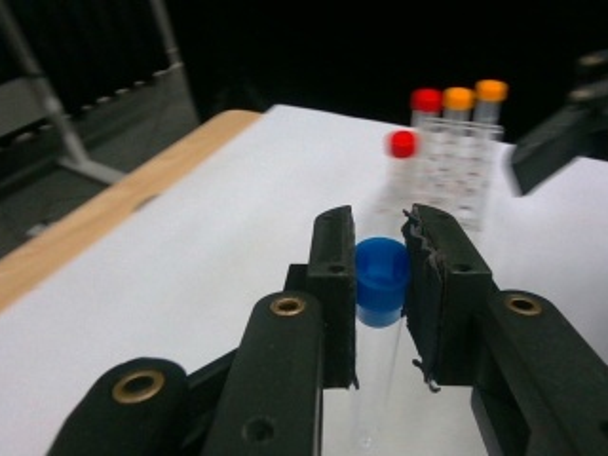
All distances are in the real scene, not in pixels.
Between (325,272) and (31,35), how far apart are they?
7.641ft

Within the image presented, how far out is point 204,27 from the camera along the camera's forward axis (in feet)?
4.444

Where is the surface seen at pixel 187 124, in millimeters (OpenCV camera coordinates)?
(-550, -493, 2020)

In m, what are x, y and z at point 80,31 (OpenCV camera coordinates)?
(-1.053, -0.934, 2.052)

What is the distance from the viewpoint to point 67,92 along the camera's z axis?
2.091m

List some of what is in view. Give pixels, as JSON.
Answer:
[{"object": "clear rack", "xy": [458, 162]}, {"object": "clear test tube", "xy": [377, 379]}]

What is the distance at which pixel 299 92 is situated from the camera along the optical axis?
1306 millimetres

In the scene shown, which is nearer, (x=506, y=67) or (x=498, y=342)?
(x=498, y=342)

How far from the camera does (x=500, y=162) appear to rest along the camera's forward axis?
46.0cm

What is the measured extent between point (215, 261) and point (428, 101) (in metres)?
0.233

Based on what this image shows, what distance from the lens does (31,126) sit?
2012mm

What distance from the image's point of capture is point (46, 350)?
335 mm

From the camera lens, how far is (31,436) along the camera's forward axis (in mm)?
284

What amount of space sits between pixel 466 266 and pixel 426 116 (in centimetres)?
28.2

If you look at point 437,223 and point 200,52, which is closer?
point 437,223

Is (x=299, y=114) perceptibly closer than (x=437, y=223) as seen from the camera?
No

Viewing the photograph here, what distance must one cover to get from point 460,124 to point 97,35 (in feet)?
7.468

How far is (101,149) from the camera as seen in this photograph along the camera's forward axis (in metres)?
1.911
